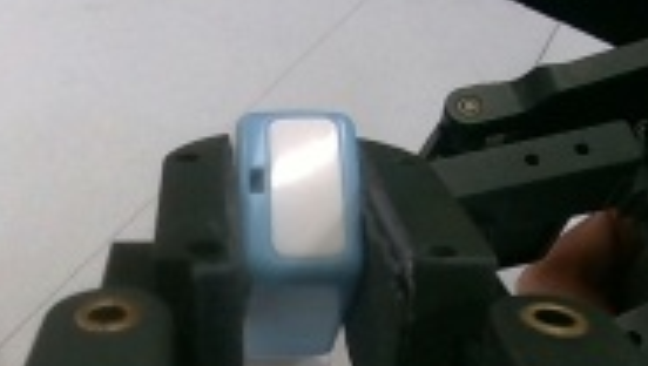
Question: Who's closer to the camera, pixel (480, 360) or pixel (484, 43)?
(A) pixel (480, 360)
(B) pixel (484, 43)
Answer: A

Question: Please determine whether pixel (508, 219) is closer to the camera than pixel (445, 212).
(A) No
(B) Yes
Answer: A

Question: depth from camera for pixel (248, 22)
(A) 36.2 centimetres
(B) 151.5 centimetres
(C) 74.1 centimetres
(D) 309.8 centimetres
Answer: A

